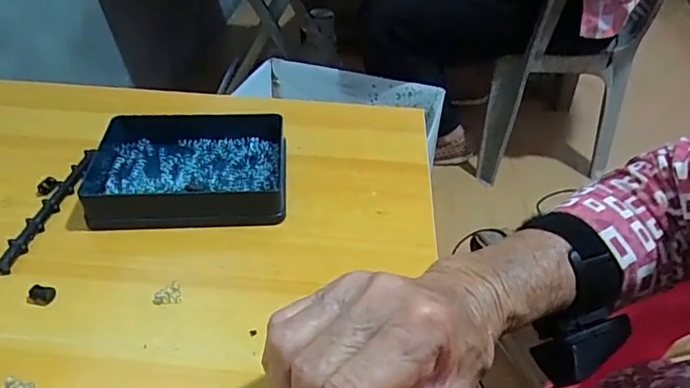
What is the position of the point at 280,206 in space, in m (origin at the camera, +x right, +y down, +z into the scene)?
(-0.049, 0.010, 0.387)

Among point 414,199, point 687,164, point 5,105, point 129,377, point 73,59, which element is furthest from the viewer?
point 73,59

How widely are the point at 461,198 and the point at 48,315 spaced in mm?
1114

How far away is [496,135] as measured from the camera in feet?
3.821

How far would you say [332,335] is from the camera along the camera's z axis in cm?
21.8

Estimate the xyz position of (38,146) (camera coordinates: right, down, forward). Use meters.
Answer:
(-0.271, -0.042, 0.454)

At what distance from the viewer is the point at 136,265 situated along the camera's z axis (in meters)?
0.356

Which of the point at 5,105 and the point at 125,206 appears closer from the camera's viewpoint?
the point at 125,206

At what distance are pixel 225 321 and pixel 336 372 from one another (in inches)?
5.39

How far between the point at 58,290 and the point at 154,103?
0.804 ft

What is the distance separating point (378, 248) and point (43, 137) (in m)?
0.322

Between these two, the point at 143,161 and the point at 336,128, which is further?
the point at 336,128

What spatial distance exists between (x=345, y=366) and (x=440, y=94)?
2.937 feet

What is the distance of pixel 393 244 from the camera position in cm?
38.4

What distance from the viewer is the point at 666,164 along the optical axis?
0.342m

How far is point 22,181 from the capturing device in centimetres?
41.6

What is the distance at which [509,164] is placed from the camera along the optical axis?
1339 mm

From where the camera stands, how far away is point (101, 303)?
331mm

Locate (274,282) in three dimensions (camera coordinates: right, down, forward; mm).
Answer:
(-48, 61, 351)

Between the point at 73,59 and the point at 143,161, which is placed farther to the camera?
the point at 73,59

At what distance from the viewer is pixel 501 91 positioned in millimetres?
1134

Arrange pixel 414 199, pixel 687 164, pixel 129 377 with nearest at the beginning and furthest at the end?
1. pixel 129 377
2. pixel 687 164
3. pixel 414 199

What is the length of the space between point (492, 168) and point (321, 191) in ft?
2.881
